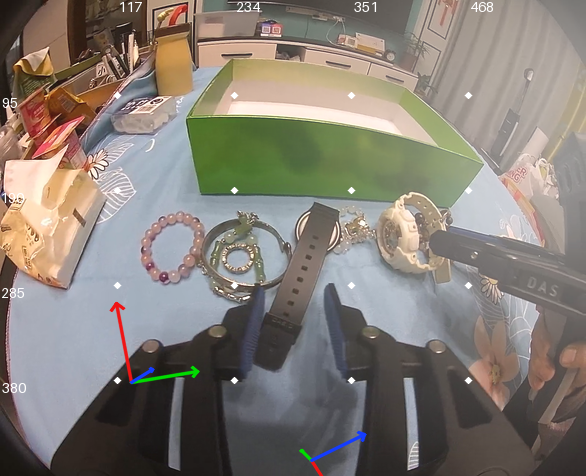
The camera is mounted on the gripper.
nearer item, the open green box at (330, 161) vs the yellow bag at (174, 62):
the open green box
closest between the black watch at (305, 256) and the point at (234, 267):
the black watch at (305, 256)
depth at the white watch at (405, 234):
0.14 metres
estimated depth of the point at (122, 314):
0.11 metres
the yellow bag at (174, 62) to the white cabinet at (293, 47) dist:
1.68 metres
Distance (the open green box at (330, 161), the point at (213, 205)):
0.10 metres
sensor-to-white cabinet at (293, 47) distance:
1.39 metres
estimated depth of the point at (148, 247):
0.14 metres
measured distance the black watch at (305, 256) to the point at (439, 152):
0.15 metres
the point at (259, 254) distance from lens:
0.15 metres
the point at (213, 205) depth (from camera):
0.17 metres
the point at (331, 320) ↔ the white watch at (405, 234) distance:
0.08 metres
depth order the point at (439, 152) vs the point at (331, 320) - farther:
the point at (439, 152)
